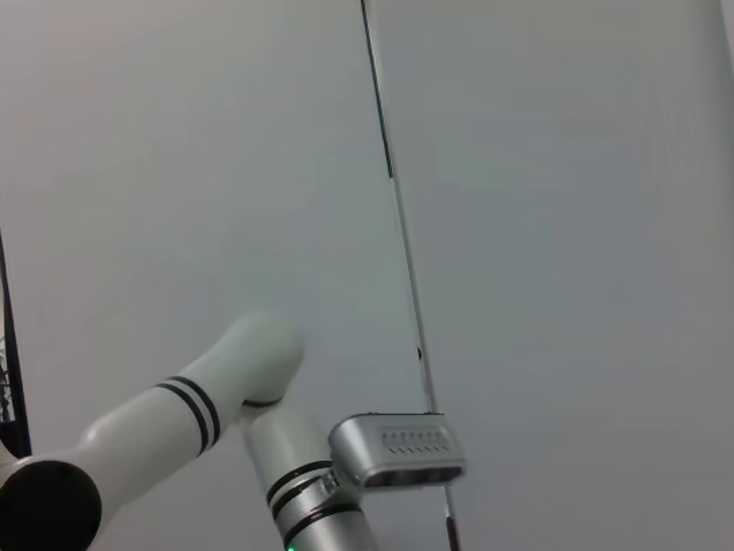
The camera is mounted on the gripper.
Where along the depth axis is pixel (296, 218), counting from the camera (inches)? 33.4 inches
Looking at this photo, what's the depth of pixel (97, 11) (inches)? 35.0 inches
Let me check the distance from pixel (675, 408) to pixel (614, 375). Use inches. 2.6 inches
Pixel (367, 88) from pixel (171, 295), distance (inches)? 11.7 inches
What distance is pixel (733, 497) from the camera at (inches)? 30.7 inches
